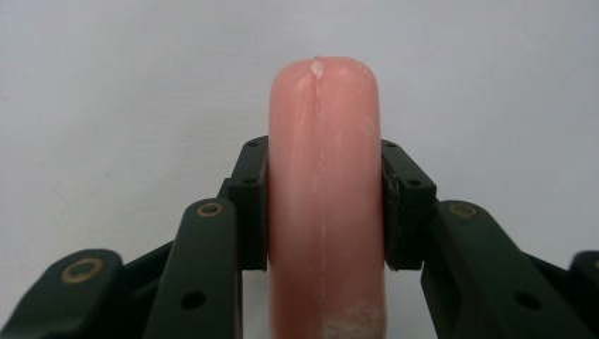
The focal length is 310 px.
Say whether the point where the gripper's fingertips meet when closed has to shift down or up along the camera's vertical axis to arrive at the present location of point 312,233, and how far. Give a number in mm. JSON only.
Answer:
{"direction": "down", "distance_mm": 19}

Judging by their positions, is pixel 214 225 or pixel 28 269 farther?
pixel 28 269

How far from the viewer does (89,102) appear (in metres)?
0.13

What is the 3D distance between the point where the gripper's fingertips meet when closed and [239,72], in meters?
0.06

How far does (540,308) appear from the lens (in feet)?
0.15

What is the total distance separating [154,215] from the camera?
0.13m

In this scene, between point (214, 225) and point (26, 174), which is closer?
point (214, 225)

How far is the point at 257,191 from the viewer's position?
2.92 inches

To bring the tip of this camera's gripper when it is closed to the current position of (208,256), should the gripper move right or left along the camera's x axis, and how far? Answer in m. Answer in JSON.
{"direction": "left", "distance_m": 0.022}

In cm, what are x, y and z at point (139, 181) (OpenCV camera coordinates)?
(-6.7, 0.5, 12.7)

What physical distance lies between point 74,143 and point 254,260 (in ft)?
0.34

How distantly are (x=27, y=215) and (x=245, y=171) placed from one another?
10.8cm

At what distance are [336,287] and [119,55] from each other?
0.13 metres

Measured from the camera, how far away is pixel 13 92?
13.1 cm

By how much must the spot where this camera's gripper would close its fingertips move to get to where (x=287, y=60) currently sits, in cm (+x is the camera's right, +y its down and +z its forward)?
(-1.0, -4.4, 2.8)

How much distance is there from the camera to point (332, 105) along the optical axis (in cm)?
6.9

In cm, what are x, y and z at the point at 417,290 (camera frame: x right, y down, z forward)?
(4.8, 4.9, 12.5)

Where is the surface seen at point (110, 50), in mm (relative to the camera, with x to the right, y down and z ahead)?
(-83, -53, 134)

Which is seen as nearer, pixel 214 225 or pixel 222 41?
pixel 214 225

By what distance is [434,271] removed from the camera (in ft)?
0.24

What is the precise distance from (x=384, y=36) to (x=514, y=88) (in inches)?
2.50

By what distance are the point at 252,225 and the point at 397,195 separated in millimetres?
36

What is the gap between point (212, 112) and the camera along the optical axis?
5.19 inches

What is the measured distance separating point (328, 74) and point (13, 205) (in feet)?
0.46

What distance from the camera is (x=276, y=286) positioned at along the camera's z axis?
3.00 inches
